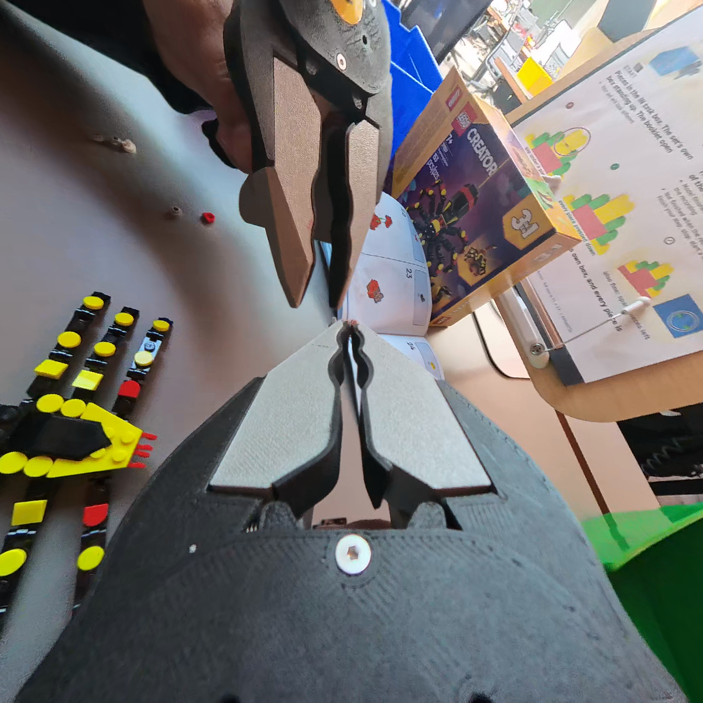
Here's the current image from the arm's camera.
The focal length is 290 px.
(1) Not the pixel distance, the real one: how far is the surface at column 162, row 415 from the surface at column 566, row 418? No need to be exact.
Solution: approx 0.46 m
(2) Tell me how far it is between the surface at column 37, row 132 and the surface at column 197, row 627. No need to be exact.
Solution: Looks like 0.30 m.
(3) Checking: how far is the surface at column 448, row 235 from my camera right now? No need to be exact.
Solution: Close to 0.28 m.
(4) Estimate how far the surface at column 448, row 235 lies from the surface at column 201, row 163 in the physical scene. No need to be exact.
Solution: Around 0.23 m, point to point.
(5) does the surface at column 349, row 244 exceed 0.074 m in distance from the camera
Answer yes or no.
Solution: yes
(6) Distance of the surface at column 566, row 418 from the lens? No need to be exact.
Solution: Maybe 0.39 m.
